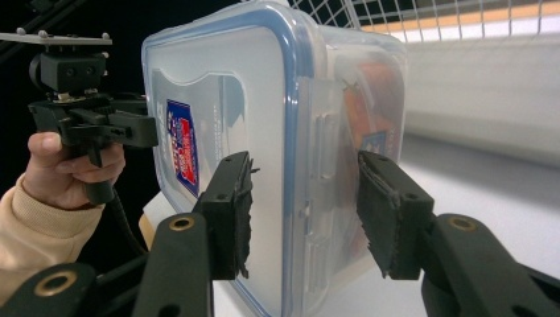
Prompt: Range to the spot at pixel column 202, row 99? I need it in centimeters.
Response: 16.1 cm

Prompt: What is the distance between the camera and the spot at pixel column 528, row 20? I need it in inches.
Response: 12.7 in

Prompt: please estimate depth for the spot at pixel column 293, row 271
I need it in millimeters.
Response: 95 mm

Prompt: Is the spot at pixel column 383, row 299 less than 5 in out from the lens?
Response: No

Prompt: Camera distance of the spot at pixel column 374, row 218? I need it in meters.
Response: 0.084 m

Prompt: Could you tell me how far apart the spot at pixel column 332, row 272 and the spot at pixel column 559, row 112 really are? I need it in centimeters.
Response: 26.0 cm

